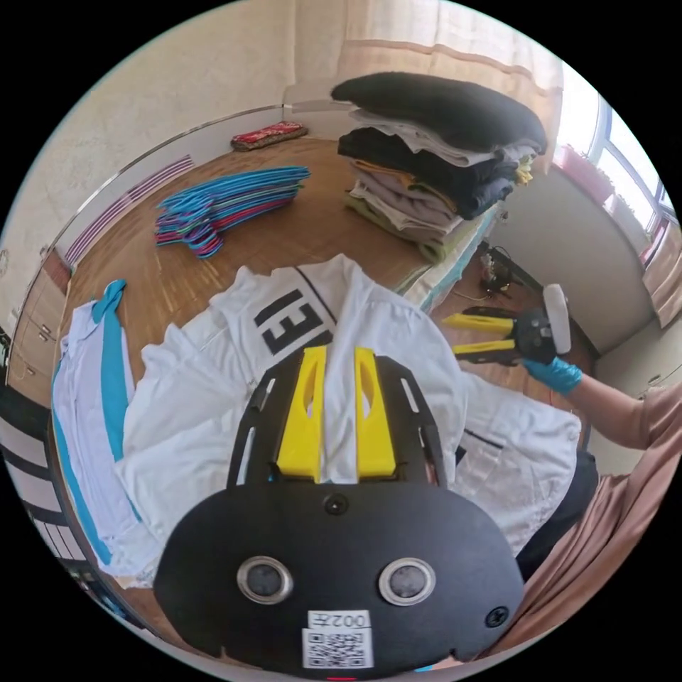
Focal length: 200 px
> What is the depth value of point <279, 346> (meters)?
0.258 m.
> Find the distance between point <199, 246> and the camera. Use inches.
12.7 in.
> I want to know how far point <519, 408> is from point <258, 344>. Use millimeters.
359 mm.
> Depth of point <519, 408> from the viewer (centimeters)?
19.1 cm.
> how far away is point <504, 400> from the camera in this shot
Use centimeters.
20.5 cm.
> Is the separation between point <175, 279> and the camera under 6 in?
Nope.
